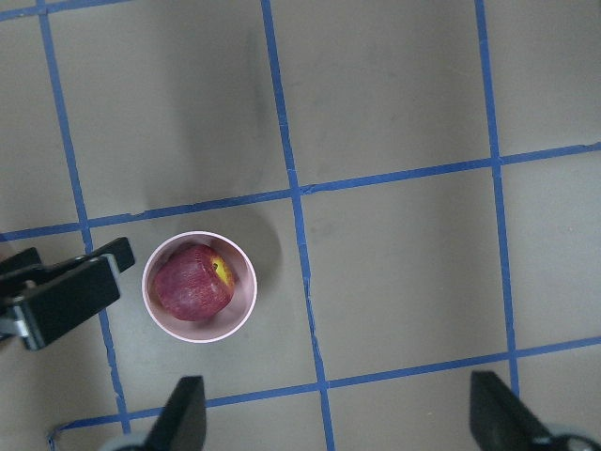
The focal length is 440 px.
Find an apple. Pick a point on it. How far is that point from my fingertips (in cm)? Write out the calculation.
Where the fingertips would meet: pixel (334, 384), depth ≈ 16.0 cm
Apple: pixel (194, 282), depth ≈ 44.9 cm
Forward = object depth - fingertip depth = 44.9 - 16.0 = 28.9 cm
Right of the fingertips ≈ -12.2 cm
Down from the fingertips ≈ -0.1 cm
Straight-line distance = √(forward² + right² + down²) = √(28.9² + (-12.2)² + (-0.1)²) = 31.4 cm
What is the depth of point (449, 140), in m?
0.50
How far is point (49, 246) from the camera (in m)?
0.50
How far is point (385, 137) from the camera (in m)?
0.50
